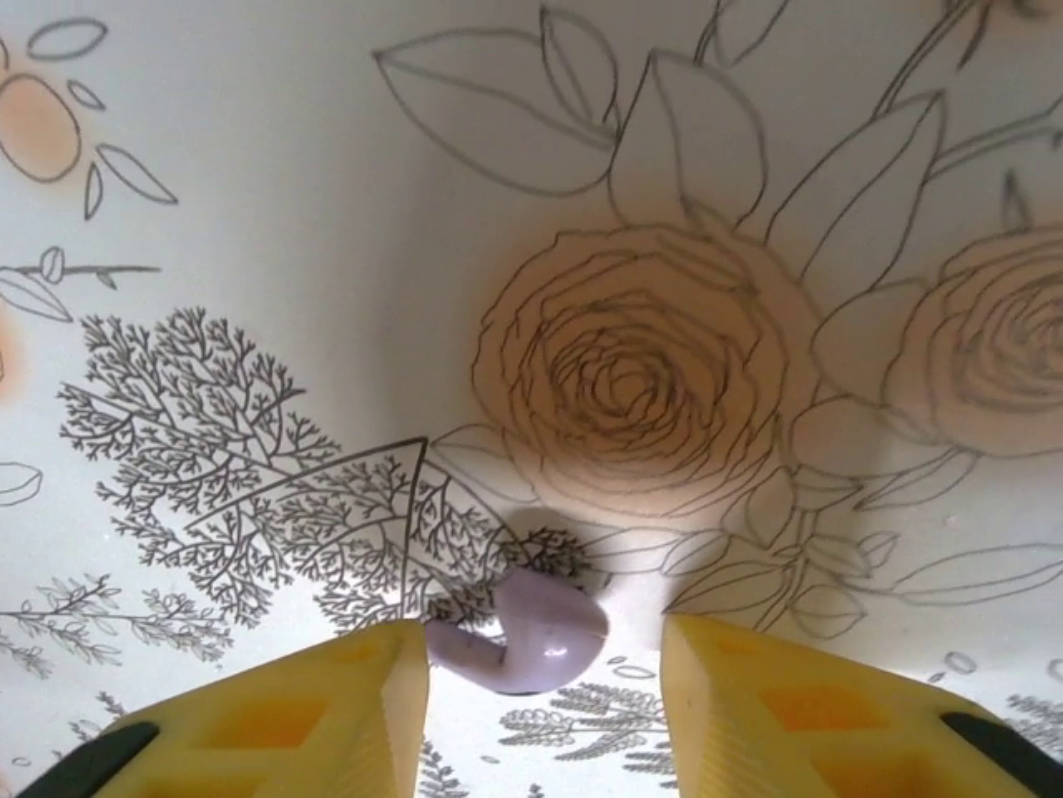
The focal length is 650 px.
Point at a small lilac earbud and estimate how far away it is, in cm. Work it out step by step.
Location: (555, 627)
Endpoints: (495, 599), (551, 691)
Size in pixels = √((551 − 495)² + (691 − 599)²) = 108 px
Actual size ≈ 1.6 cm
Distance = focal length × actual size ÷ size in pixels = 650 × 1.6 ÷ 108 = 9.6 cm
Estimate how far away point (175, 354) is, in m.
0.089
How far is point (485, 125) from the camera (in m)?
0.066
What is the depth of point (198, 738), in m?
0.061
